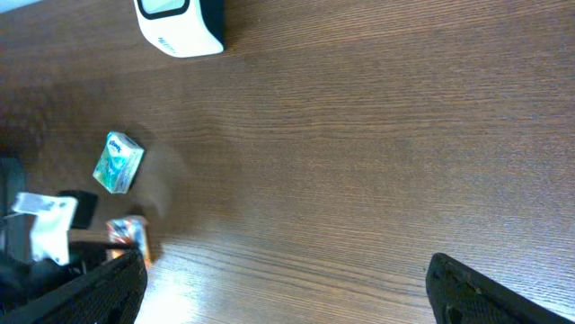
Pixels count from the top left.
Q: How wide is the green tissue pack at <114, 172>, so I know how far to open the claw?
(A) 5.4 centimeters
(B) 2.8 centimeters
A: (A) 5.4 centimeters
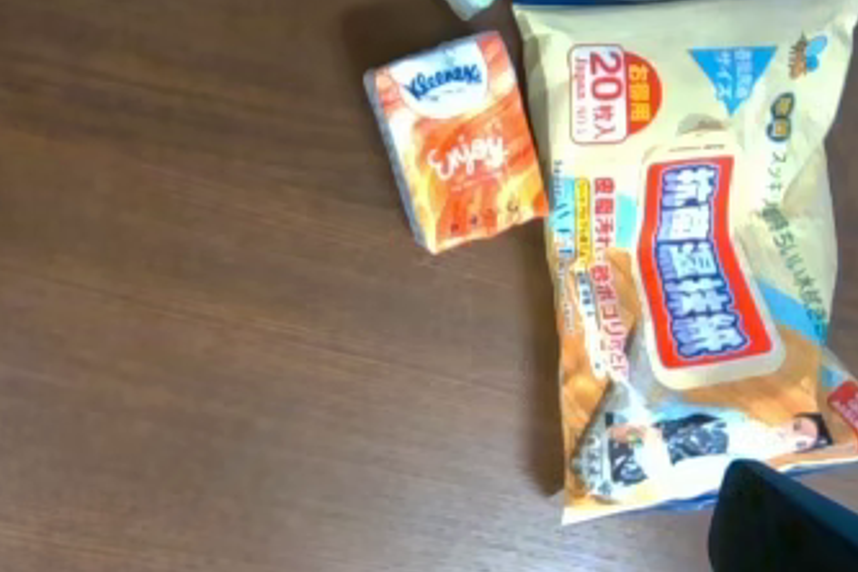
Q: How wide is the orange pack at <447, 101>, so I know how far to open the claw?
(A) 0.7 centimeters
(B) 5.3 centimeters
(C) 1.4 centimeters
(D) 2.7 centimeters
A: (B) 5.3 centimeters
